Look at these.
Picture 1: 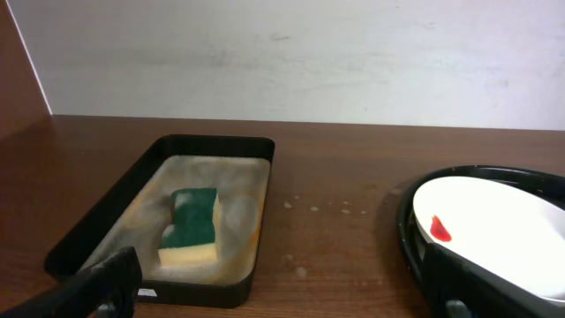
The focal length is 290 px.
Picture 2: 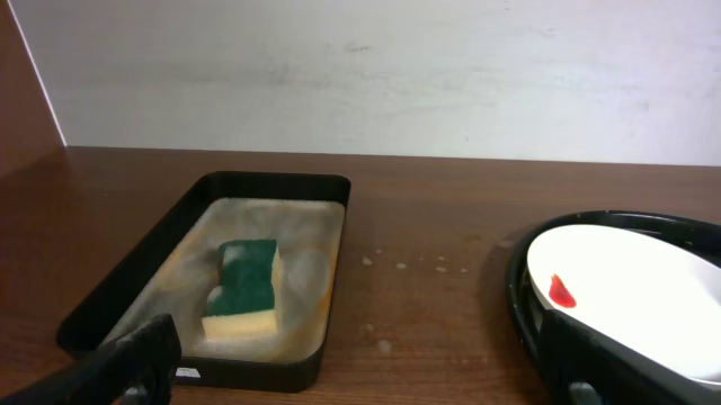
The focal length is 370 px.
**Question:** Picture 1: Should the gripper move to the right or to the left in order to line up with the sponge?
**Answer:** left

